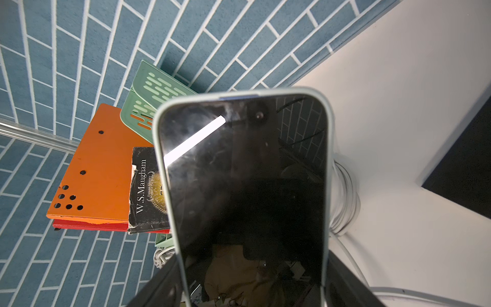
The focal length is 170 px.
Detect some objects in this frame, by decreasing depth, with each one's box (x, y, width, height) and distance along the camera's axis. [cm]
1. orange folder: [47, 104, 106, 120], 32.2 cm
2. black book: [128, 147, 42, 87], 31.9 cm

